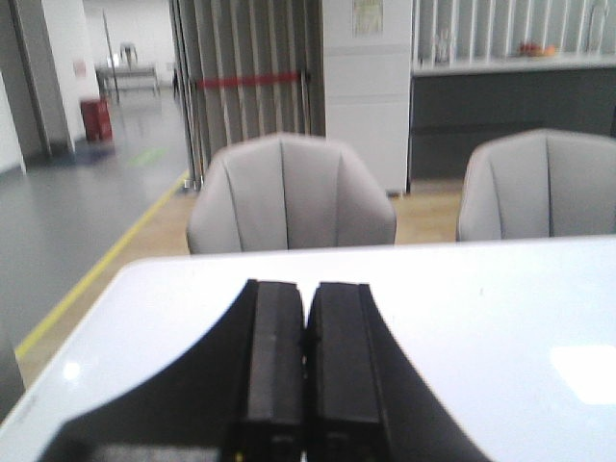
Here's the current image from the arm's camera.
- Can you tell how far the spot at pixel (463, 236) is from the camera?
- 1024 mm
- Work out which of the spot at pixel (568, 431) and the spot at pixel (338, 266) is closer to the camera.
- the spot at pixel (568, 431)
- Compare the depth of the spot at pixel (593, 212) and the spot at pixel (514, 310); which is closer to the camera?
- the spot at pixel (514, 310)
- How much distance separates the camera from the spot at pixel (303, 151)?
- 1221 mm
- What is the depth value of the spot at pixel (74, 359)?
- 651 mm
- How distant is the spot at pixel (303, 151) from the spot at pixel (74, 359)?
- 739 mm
